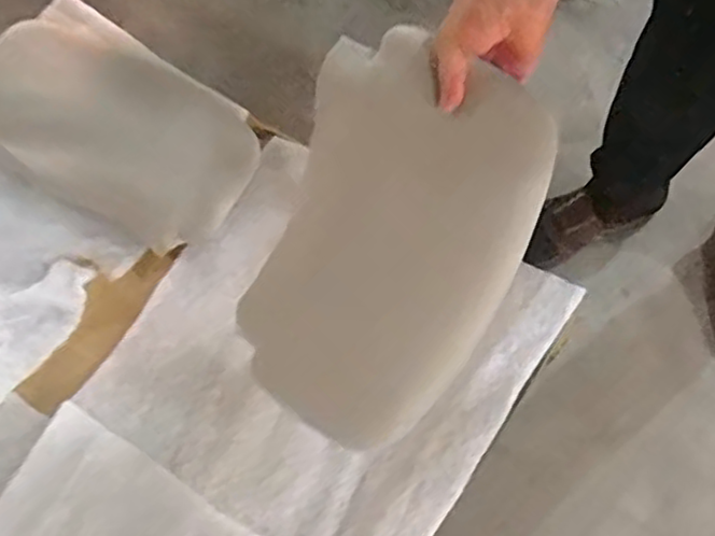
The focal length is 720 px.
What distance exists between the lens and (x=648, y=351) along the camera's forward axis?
1.113m

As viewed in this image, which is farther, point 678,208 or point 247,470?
point 678,208

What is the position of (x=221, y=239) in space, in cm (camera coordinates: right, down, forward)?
(-19.8, -4.1, 109.4)

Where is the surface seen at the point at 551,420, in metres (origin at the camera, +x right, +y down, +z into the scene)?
(0.309, 0.242, 1.112)

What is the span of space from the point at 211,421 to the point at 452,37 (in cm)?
64.3

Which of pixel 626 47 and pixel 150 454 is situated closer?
pixel 150 454

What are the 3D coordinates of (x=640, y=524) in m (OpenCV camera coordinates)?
(0.433, 0.394, 1.059)

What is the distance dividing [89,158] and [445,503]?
739 millimetres

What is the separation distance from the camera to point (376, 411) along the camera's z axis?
0.771 metres

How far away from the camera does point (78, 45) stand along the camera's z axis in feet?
3.888

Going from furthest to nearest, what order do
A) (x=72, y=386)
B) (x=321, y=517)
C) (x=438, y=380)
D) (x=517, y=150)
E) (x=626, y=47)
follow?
1. (x=626, y=47)
2. (x=72, y=386)
3. (x=321, y=517)
4. (x=438, y=380)
5. (x=517, y=150)

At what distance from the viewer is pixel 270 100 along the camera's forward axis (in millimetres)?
1367

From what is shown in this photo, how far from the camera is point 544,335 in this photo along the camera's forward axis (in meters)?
0.994

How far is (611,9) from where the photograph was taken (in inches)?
48.90

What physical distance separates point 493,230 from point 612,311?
1.702 ft

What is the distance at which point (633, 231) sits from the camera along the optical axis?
1.149 m

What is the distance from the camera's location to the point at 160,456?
1016 mm

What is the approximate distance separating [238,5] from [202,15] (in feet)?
0.225

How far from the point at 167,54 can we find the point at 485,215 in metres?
0.903

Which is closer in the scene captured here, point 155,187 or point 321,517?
point 321,517

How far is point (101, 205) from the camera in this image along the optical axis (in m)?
1.138

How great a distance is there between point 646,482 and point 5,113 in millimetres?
1124

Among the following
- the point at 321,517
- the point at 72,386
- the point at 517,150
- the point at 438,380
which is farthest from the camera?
the point at 72,386
